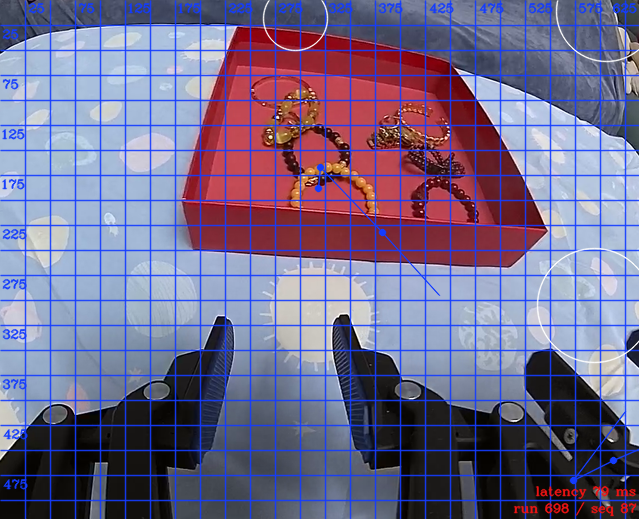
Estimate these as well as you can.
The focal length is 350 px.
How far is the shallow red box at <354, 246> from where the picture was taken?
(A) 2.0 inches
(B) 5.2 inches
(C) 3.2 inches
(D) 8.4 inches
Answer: (D)
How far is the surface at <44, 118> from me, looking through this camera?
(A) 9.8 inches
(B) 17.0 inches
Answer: (A)
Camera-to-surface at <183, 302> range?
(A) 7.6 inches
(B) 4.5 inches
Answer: (A)
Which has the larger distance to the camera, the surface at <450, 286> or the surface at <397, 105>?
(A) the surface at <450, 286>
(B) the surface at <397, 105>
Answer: (B)
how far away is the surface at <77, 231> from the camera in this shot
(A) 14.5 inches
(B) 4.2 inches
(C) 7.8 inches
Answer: (C)
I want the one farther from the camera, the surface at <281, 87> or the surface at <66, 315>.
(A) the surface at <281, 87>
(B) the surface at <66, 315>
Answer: (A)
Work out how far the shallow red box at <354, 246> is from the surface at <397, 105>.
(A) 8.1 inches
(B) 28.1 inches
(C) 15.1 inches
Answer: (A)
